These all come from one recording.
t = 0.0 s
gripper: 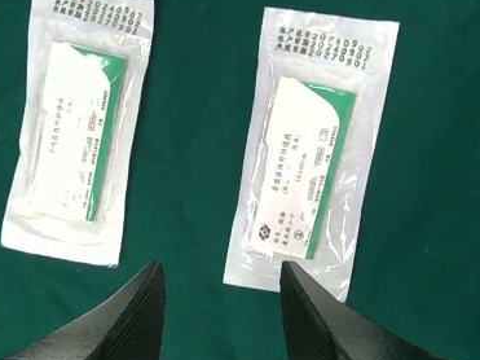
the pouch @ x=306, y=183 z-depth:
9in
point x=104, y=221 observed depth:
10in
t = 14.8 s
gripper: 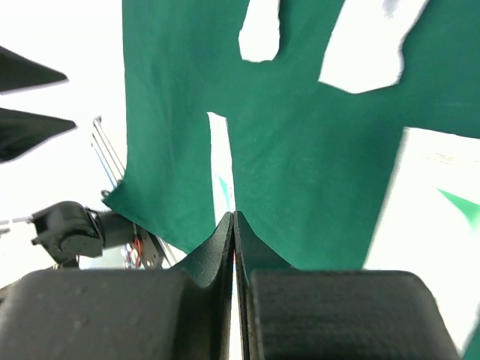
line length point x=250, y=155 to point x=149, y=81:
10in
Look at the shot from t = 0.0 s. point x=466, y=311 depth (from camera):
9in
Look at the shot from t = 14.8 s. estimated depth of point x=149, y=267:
19in
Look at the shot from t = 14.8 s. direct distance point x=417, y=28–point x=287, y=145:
5in
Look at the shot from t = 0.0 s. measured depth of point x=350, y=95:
9in
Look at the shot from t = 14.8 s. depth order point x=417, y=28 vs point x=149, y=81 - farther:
point x=149, y=81
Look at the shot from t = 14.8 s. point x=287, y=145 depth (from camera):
10in
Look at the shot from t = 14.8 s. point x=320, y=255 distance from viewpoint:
9in
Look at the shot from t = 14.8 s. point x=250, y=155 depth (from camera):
11in
